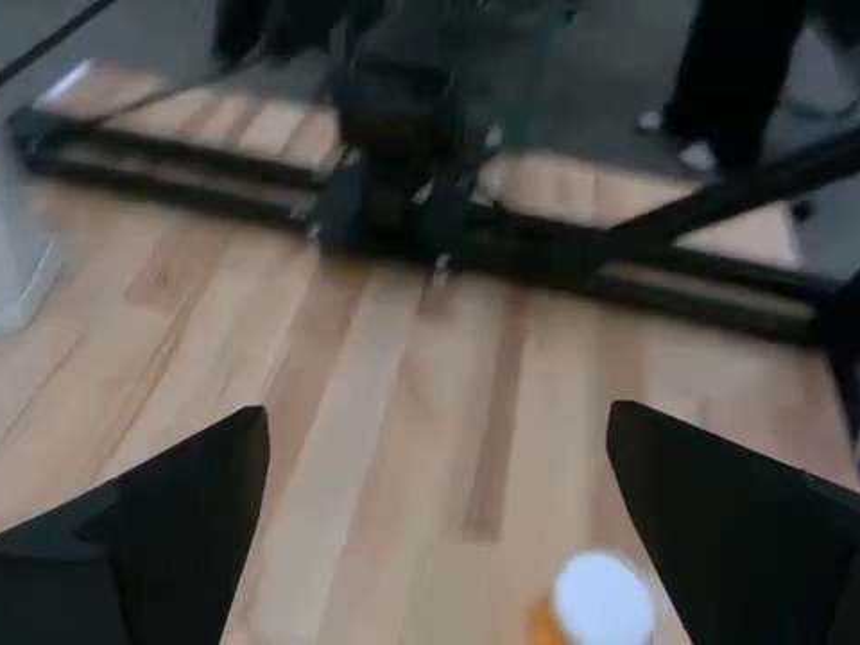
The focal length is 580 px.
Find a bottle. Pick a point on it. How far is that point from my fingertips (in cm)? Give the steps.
Where the fingertips would meet: pixel (435, 430), depth ≈ 11.0 cm
Bottle: pixel (597, 602), depth ≈ 26.2 cm
Ahead = object depth − fingertip depth = 26.2 − 11.0 = 15.2 cm
Right of the fingertips ≈ 8.8 cm
Down from the fingertips ≈ 10.6 cm
Straight-line distance = √(ahead² + right² + down²) = √(15.2² + 8.8² + 10.6²) = 20.5 cm
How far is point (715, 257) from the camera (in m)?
0.485
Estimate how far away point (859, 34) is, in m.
1.639
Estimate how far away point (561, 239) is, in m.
0.473
